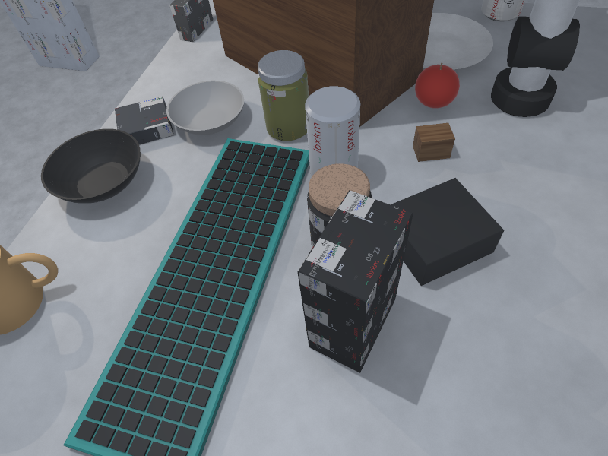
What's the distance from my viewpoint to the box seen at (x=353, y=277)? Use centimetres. 34.7 cm
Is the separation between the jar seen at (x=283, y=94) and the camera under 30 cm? nope
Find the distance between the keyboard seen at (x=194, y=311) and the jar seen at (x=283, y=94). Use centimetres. 30.4 cm
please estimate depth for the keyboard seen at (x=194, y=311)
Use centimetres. 49.8 cm
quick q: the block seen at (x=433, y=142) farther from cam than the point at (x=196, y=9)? nope
